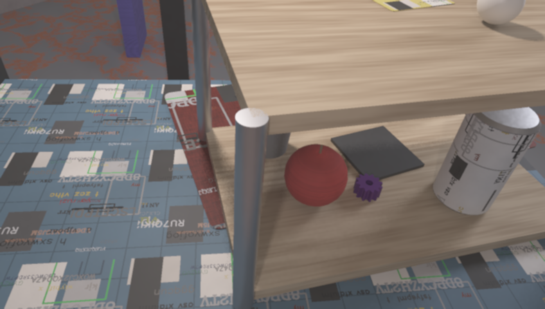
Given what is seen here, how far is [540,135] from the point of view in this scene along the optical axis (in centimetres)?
204.6

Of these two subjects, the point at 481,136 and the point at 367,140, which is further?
the point at 367,140

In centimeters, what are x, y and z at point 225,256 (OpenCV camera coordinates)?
(-4.8, 10.3, 39.7)

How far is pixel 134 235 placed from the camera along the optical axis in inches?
16.07

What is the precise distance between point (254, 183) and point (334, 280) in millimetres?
180

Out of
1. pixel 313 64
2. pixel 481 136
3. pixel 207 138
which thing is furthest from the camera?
pixel 207 138

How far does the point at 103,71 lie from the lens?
2208 mm

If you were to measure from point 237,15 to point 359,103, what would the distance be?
6.21 inches

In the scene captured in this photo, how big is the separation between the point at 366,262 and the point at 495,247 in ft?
0.516

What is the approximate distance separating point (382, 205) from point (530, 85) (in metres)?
0.204

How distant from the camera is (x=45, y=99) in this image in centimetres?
58.2

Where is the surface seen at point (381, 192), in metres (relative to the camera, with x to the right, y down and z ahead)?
(0.128, 0.045, 0.461)

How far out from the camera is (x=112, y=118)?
559 mm

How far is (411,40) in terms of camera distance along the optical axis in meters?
0.329

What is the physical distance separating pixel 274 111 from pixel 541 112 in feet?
8.254

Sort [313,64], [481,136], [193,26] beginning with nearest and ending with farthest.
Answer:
[313,64]
[481,136]
[193,26]

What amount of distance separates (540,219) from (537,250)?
37 millimetres

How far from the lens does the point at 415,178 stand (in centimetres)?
48.5

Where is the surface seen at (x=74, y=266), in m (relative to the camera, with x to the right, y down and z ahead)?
(-0.190, 0.108, 0.375)

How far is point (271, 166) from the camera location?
48.2 cm

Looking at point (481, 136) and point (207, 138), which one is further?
point (207, 138)

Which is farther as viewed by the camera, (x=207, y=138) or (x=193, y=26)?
(x=207, y=138)

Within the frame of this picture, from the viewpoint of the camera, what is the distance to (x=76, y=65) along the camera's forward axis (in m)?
2.235
